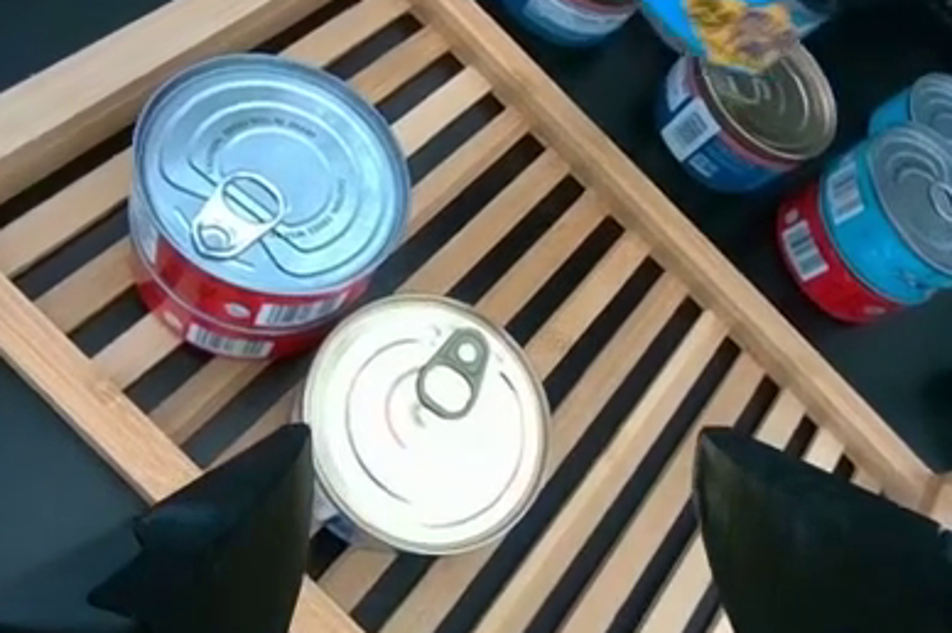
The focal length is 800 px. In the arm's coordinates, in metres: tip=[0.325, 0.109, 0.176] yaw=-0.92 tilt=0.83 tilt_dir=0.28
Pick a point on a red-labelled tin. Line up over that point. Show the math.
Red-labelled tin: pixel (837, 293)
Where the gripper would land: (266, 589)
Gap right in the image ~ 0.272 m
Gap up in the image ~ 0.150 m
Image right, in the arm's axes = (cos(yaw), sin(yaw)) = (cos(-0.92), sin(-0.92)) = (0.606, -0.796)
Image up, in the arm's axes = (-sin(yaw), cos(yaw)) = (0.796, 0.606)
Move = gap right * image right + gap up * image up = 0.272 * (0.606, -0.796) + 0.150 * (0.796, 0.606) = (0.284, -0.126) m
Target = tip + move = (0.325, 0.109) + (0.284, -0.126) = (0.609, -0.017) m
Length of the move = sqrt(0.284**2 + (-0.126)**2) = 0.311 m
Lined up before moving (within 0.02 m)? 0.311 >= 0.02, so no
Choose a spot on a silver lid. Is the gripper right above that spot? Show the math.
Silver lid: pixel (936, 199)
Where the gripper would land: (266, 589)
Gap right in the image ~ 0.298 m
Gap up in the image ~ 0.184 m
Image right, in the arm's axes = (cos(yaw), sin(yaw)) = (cos(-0.92), sin(-0.92)) = (0.606, -0.796)
Image up, in the arm's axes = (-sin(yaw), cos(yaw)) = (0.796, 0.606)
Move = gap right * image right + gap up * image up = 0.298 * (0.606, -0.796) + 0.184 * (0.796, 0.606) = (0.327, -0.126) m
Target = tip + move = (0.325, 0.109) + (0.327, -0.126) = (0.652, -0.017) m
Length of the move = sqrt(0.327**2 + (-0.126)**2) = 0.350 m
Lined up (within 0.02 m)? 0.350 >= 0.02, so no
